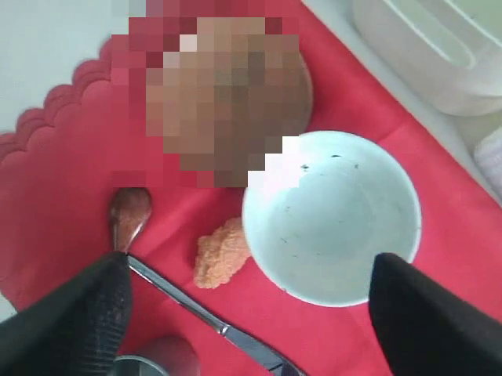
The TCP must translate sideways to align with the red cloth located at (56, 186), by 0.185 m left.
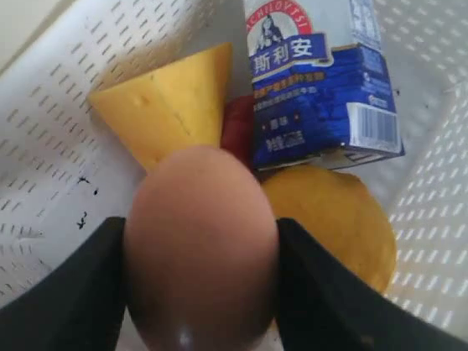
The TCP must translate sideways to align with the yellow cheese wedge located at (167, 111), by 0.013 m left.
